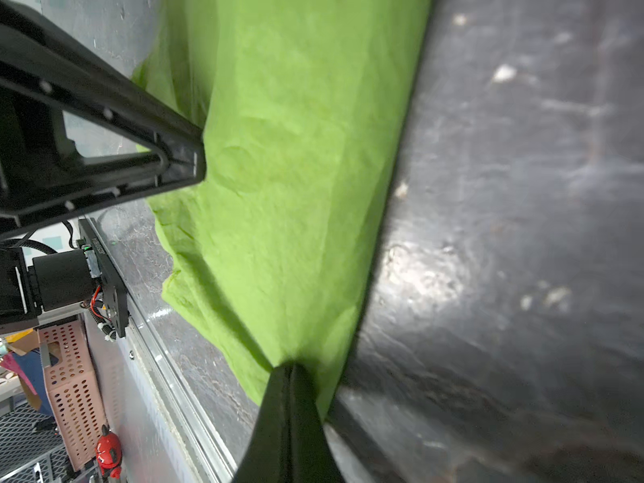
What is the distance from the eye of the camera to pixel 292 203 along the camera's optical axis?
0.251 ft

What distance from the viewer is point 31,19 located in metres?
0.077

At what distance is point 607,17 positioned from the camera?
0.139ft

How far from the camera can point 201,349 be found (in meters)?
0.159

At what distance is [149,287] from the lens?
209 millimetres

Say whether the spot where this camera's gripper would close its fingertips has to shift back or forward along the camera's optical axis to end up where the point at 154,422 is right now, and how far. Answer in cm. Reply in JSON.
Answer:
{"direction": "forward", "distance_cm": 17.7}

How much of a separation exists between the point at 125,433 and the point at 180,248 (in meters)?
0.507

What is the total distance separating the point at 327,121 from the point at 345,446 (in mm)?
95

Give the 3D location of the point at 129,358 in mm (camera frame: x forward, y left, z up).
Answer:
(302, 232, -131)

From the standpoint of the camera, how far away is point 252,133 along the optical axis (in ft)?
0.254

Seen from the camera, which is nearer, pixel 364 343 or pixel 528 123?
pixel 528 123

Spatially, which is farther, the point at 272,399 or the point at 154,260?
the point at 154,260

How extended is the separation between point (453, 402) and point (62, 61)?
13.7 centimetres

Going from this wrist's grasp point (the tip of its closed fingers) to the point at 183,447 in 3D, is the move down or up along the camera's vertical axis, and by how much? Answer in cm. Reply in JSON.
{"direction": "down", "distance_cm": 11.0}

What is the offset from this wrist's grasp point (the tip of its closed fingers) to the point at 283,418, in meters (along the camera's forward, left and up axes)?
(-0.024, -0.003, 0.004)

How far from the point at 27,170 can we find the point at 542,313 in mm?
148

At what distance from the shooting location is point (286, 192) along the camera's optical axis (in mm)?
76

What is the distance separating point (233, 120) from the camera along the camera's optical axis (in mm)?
82

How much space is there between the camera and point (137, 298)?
24.3 centimetres

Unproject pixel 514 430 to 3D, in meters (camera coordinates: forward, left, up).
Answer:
(0.061, -0.038, -0.035)

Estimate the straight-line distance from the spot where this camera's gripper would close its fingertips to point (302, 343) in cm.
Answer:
1.9

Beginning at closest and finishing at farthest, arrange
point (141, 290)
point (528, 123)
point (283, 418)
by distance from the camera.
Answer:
point (528, 123)
point (283, 418)
point (141, 290)

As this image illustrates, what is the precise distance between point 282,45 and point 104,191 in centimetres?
8.2

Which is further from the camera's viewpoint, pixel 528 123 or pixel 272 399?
pixel 272 399

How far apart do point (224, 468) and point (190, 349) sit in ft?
0.234

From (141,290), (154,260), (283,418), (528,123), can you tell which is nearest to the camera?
(528,123)

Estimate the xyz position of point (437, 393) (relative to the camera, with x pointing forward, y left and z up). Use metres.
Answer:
(0.069, -0.027, -0.034)
